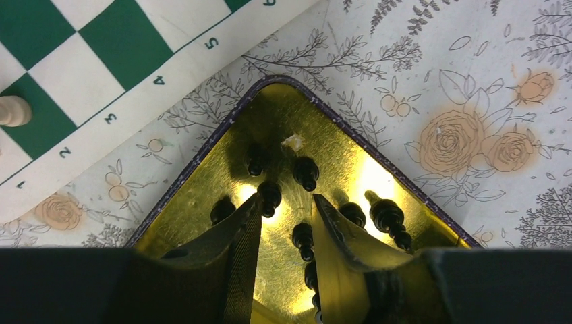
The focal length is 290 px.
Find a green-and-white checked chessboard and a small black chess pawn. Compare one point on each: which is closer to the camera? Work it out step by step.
Green-and-white checked chessboard: at (104, 59), depth ~ 15.7 cm
Small black chess pawn: at (303, 239), depth ~ 18.3 cm
Compare the depths: 15.7 < 18.3
Answer: green-and-white checked chessboard
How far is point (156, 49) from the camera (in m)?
0.155
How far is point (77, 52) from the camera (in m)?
0.155
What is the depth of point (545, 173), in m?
0.188
